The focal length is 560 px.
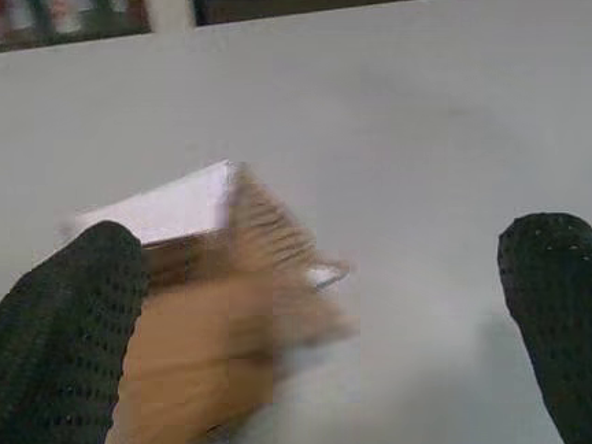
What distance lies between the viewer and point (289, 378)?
6.53 inches

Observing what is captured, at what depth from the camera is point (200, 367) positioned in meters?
0.155

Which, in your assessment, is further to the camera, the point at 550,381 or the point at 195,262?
the point at 195,262

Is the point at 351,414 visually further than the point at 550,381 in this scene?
Yes

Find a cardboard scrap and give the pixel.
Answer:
(206, 330)

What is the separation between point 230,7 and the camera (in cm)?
83.8

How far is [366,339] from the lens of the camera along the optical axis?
0.176 meters

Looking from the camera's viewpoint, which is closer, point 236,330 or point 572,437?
point 572,437

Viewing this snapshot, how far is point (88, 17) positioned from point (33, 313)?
2.909ft

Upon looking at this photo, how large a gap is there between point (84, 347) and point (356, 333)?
11.6 centimetres

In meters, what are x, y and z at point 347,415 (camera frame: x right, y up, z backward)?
(0.014, -0.054, -0.156)

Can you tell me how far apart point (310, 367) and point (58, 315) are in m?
0.111

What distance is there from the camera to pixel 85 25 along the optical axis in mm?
838

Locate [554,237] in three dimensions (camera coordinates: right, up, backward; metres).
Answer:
(0.041, -0.003, -0.089)

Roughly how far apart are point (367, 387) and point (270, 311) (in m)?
0.036

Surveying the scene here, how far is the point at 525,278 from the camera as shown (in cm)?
9.6

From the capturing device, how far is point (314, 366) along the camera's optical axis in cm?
16.9

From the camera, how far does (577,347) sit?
0.263 ft
